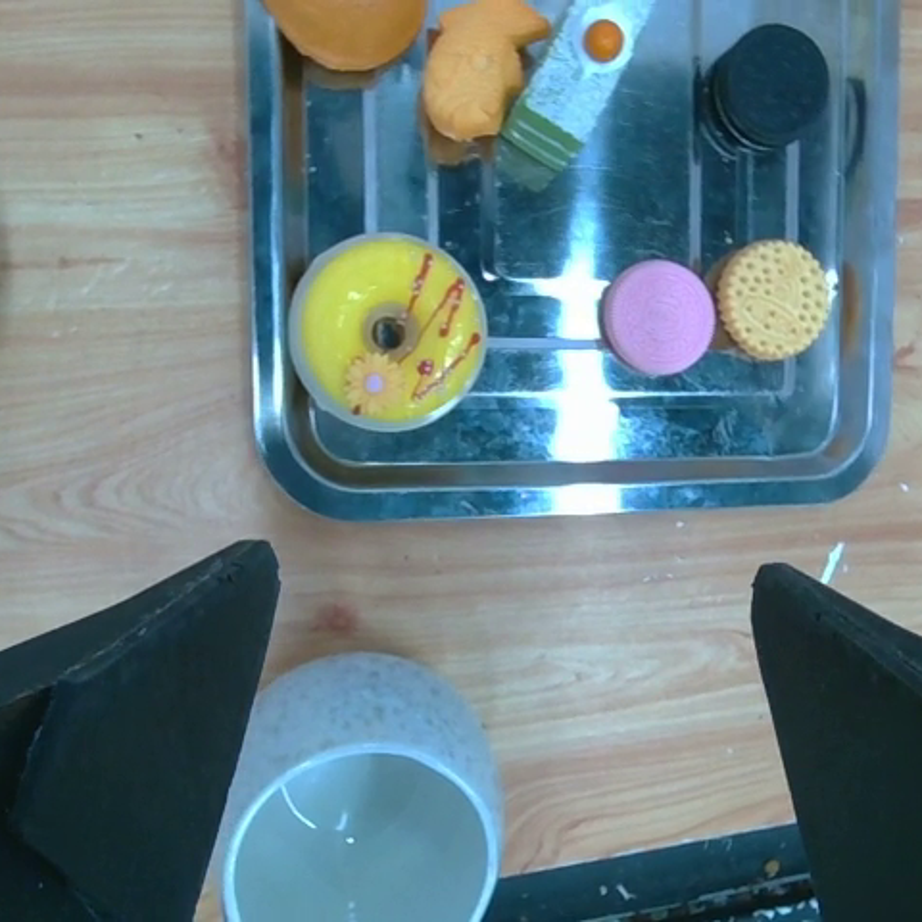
Would tapping the pink cake at pixel column 655, row 298 from the right move it closer to the middle of the image? -> yes
Sweeping the gripper from the image's left edge toward its right edge, which object does it meet first, the off-white mug at pixel column 362, row 811 or the biscuit at pixel column 775, row 283? -> the off-white mug
Taking horizontal pixel position as a number rising toward the right, does the pink cake at pixel column 655, row 298 score higher than the off-white mug at pixel column 362, row 811? -> yes
Working up from the photo's lower edge, would the pink cake at pixel column 655, row 298 be met sooner than the off-white mug at pixel column 362, row 811? -> no
Trimming the image upward from its lower edge, which of the off-white mug at pixel column 362, row 811 or the biscuit at pixel column 775, row 283 is the last to be trimmed off? -> the biscuit
